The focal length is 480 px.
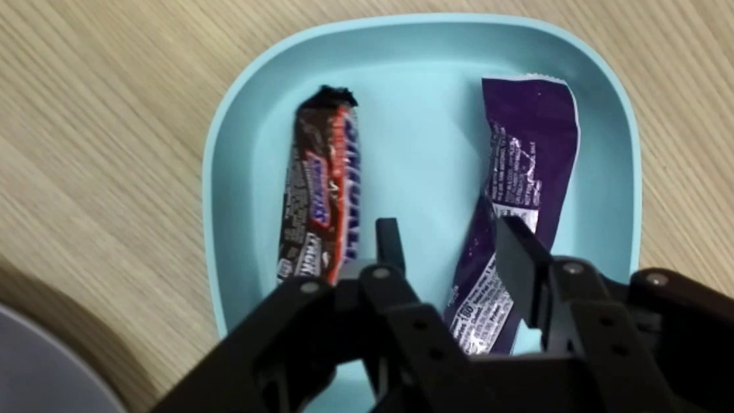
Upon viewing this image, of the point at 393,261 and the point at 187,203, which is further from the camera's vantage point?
the point at 187,203

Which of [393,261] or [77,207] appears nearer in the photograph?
[393,261]

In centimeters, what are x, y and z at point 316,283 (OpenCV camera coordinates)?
(-1.3, 1.9, 12.2)

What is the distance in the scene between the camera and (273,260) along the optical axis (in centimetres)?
22.5

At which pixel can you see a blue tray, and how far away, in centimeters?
(420, 136), 22.4 centimeters

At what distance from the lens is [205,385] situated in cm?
8.9

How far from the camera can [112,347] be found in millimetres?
229

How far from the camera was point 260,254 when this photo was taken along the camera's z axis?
224 mm

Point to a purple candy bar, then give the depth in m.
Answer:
(538,118), 0.209 m

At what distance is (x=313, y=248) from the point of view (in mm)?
208

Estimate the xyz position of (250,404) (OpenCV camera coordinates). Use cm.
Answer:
(-2.1, 3.5, 8.6)

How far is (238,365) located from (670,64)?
23.9 centimetres

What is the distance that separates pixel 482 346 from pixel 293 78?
0.147 m

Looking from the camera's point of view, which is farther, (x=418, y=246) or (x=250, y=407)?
(x=418, y=246)

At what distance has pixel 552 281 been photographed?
12.5 centimetres

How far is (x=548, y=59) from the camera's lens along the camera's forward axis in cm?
21.3

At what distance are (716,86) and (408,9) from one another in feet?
0.508

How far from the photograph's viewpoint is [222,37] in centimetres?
20.8

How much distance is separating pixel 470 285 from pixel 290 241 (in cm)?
8.4
